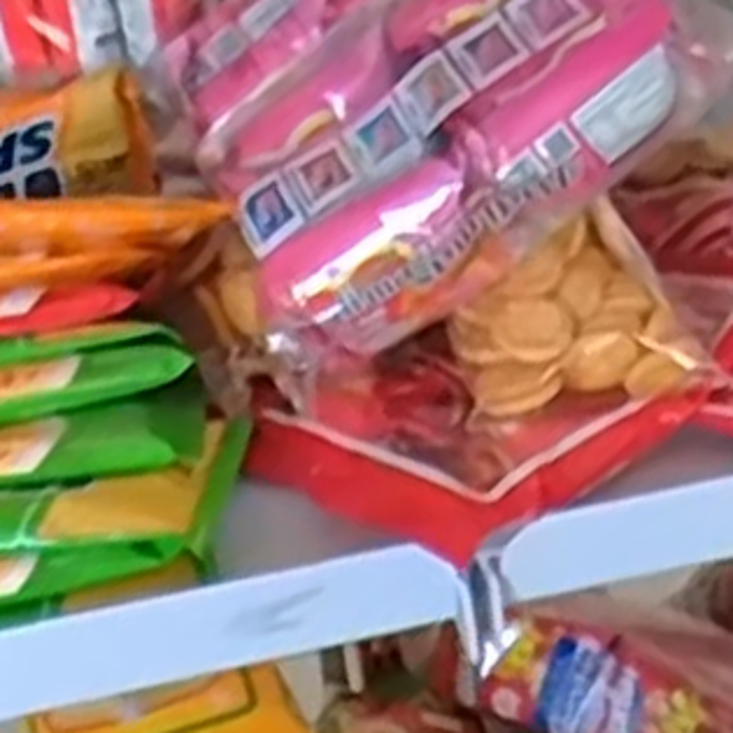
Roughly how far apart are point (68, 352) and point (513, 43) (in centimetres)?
16.2

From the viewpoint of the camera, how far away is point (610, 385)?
1.480 feet

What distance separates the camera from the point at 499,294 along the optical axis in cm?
45.9

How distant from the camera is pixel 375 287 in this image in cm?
43.2

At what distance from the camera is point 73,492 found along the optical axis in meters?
0.422

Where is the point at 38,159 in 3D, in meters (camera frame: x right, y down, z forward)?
(-0.112, -0.071, 0.519)

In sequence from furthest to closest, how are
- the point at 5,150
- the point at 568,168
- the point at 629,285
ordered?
the point at 5,150 > the point at 629,285 > the point at 568,168

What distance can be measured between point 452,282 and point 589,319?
0.044 m

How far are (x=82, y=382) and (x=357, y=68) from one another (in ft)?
0.414

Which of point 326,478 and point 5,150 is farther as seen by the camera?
point 5,150

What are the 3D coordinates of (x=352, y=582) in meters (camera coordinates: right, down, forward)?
(-0.004, 0.062, 0.444)

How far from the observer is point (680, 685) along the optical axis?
709 mm

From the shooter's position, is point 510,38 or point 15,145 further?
point 15,145

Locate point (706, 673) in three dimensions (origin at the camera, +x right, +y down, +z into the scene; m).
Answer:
(0.161, 0.145, 0.736)

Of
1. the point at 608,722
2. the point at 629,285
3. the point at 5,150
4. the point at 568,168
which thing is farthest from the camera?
the point at 608,722

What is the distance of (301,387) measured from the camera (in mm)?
455

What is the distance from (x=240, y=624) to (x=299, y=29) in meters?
0.183

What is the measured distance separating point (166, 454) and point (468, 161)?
121 mm

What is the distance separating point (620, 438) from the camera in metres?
0.449

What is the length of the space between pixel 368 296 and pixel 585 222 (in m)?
0.087

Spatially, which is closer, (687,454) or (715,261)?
(687,454)

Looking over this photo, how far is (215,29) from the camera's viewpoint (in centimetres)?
50.6

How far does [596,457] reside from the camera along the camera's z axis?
1.460 feet
